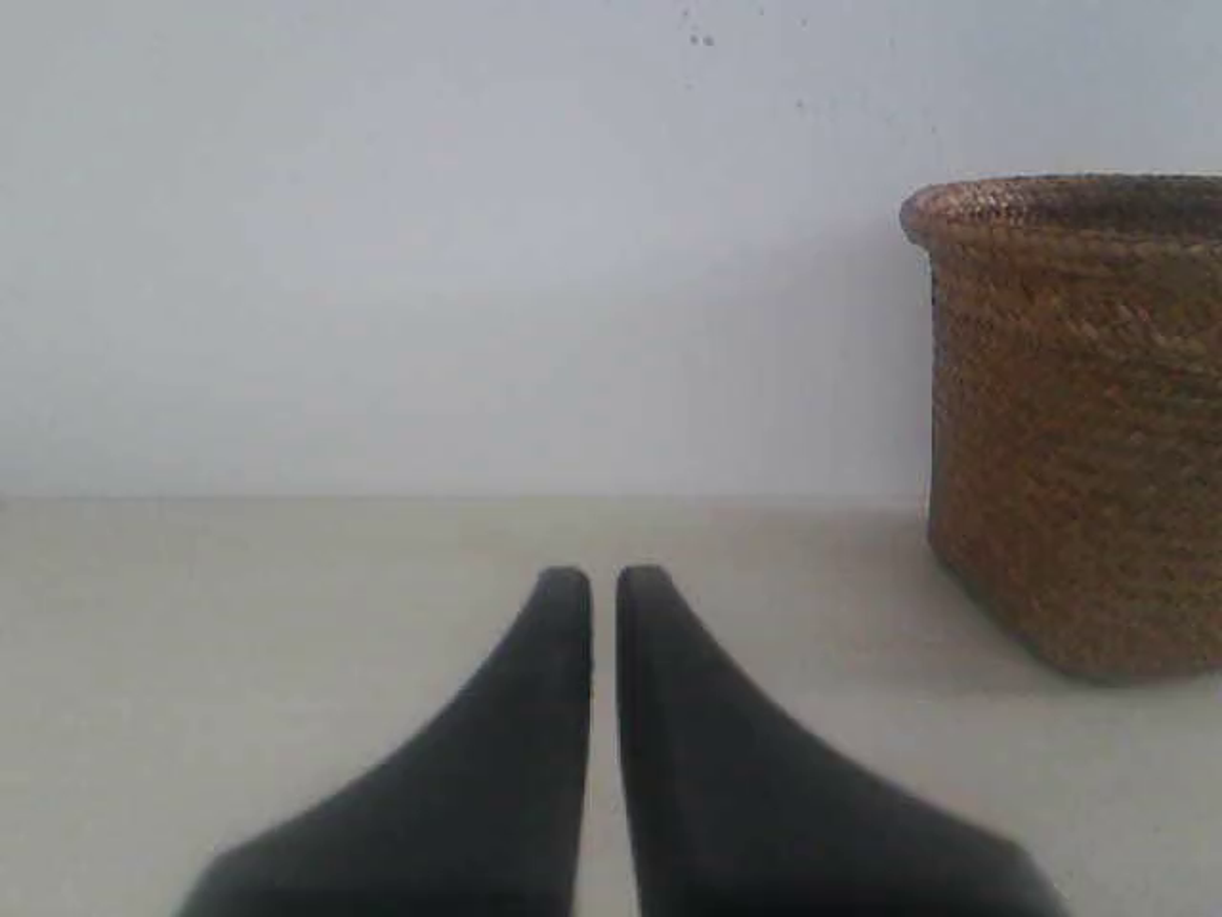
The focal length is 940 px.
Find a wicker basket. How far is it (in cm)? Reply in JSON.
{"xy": [1079, 423], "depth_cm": 45.2}
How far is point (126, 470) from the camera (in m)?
0.70
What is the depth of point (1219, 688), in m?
0.48
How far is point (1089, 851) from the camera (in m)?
0.38
